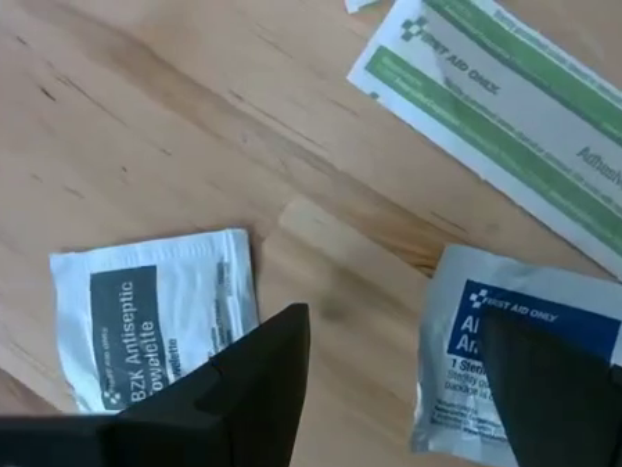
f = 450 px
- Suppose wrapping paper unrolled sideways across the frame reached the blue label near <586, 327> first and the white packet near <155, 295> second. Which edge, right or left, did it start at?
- right
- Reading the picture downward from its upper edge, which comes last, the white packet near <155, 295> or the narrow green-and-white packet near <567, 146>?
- the white packet
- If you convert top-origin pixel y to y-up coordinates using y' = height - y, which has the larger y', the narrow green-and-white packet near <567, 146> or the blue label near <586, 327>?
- the narrow green-and-white packet
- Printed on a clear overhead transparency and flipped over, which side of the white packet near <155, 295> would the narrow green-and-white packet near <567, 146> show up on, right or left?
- left
